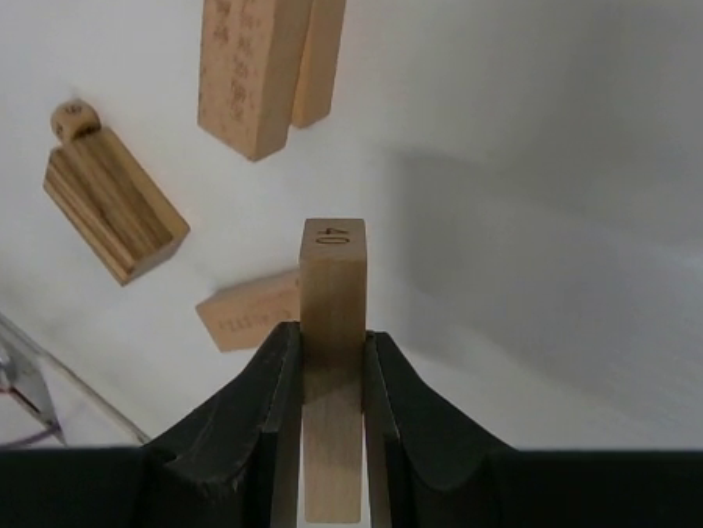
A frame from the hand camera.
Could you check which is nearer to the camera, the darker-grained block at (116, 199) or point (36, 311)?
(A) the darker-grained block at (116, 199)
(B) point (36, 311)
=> (A)
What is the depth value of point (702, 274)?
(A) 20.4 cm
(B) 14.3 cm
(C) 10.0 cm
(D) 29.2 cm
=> (B)
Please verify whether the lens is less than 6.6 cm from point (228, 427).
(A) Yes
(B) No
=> (B)
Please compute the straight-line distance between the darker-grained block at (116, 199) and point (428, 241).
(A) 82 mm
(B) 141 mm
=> (B)
